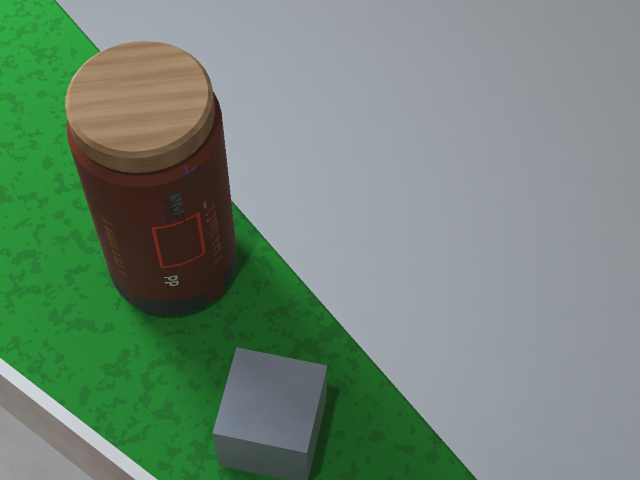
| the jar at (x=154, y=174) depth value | 49 centimetres |
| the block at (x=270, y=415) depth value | 53 centimetres |
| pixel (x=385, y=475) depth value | 56 centimetres |
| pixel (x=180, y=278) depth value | 56 centimetres |
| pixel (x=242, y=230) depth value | 63 centimetres |
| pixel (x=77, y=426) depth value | 49 centimetres |
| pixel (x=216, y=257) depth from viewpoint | 57 centimetres |
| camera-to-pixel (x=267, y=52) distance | 158 centimetres |
